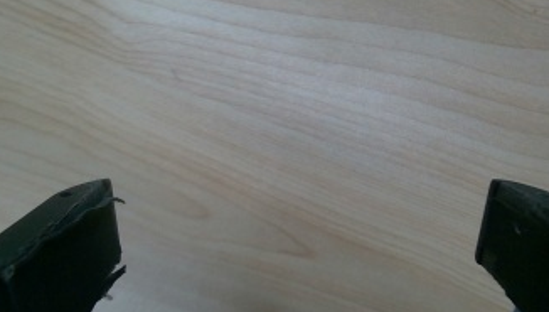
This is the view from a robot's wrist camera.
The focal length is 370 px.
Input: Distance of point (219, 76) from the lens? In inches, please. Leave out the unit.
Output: 6.3
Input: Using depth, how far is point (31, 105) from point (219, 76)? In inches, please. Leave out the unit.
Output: 3.2
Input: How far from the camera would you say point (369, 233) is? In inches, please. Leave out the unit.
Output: 6.5
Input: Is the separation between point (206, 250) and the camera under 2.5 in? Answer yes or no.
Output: no
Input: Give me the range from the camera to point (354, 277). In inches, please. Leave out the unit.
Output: 6.5
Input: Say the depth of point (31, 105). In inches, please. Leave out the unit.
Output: 6.0
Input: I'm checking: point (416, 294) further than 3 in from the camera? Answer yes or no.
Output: yes
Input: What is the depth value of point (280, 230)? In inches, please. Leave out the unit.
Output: 6.4
